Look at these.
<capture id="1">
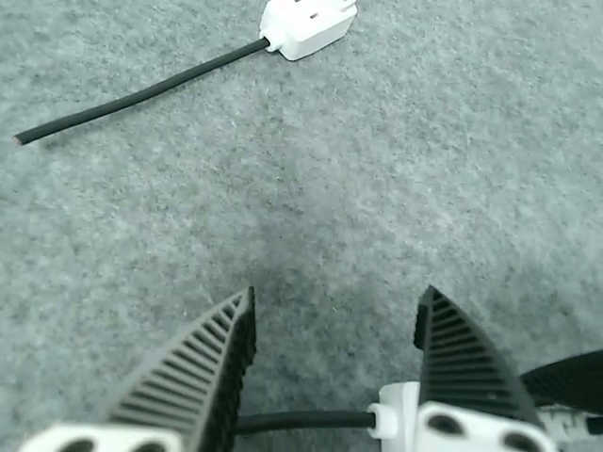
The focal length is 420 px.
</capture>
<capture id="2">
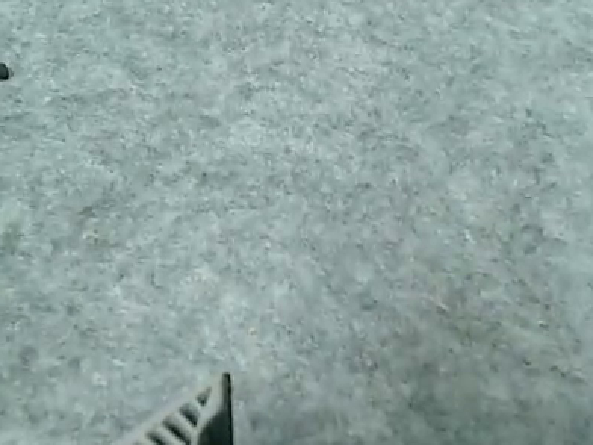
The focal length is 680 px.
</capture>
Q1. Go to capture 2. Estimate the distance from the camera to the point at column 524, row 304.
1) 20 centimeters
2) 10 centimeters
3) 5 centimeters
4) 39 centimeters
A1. 1

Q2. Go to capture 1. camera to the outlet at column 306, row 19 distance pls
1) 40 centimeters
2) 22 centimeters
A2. 2

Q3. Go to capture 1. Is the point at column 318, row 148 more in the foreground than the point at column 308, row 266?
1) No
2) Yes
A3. 1

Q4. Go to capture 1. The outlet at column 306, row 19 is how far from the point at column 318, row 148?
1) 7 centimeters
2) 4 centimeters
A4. 1

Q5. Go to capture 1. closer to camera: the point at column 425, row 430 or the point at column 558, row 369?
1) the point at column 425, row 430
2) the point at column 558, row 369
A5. 1

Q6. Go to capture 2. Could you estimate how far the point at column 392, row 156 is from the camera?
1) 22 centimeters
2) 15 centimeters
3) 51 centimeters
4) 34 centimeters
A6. 1

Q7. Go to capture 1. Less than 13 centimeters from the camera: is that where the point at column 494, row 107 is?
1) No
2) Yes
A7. 1

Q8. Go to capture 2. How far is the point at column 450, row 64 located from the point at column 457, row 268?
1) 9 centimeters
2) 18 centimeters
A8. 1

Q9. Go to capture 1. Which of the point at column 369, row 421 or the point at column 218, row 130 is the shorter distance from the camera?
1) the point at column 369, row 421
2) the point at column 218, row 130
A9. 1

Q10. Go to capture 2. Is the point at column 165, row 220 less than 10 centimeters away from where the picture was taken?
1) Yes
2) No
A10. 2

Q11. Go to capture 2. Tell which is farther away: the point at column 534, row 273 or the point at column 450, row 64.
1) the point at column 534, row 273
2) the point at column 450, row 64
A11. 2

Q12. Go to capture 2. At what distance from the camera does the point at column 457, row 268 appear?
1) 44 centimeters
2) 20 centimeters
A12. 2

